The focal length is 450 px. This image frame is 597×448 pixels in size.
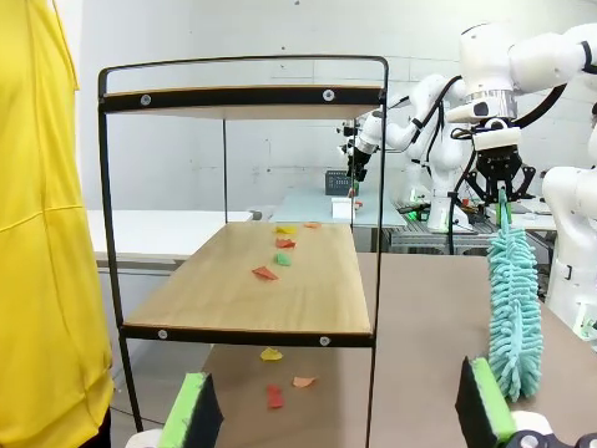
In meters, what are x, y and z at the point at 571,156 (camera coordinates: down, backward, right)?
(-0.642, -3.462, 2.409)

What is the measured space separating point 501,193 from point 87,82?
1.78m

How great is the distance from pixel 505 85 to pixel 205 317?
2.021 ft

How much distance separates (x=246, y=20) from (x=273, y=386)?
11.199ft

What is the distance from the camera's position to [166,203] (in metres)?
2.80

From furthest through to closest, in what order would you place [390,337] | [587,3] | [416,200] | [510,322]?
[587,3] > [416,200] > [390,337] > [510,322]

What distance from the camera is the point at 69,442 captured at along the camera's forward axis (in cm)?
47.5

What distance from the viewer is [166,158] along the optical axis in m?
2.79

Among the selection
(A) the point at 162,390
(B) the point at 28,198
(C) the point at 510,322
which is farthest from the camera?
(A) the point at 162,390

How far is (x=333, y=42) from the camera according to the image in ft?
11.15

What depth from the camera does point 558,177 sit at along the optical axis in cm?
89.8

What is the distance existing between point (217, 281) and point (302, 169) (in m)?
3.20

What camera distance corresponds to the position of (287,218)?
6.677 ft

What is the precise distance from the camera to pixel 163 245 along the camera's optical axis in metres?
1.21

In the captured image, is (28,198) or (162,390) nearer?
(28,198)

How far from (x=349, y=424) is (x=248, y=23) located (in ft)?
11.45

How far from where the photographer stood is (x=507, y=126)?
64.9 centimetres

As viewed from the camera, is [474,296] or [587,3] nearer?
[474,296]

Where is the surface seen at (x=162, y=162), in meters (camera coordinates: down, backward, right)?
(-0.396, -2.734, -0.854)

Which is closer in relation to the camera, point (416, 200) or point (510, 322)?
point (510, 322)

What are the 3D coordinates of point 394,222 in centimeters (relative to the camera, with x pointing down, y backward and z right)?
(-1.2, -210.5, 45.7)

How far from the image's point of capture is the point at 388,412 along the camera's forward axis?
0.47 m

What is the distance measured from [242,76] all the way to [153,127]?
1.12 m
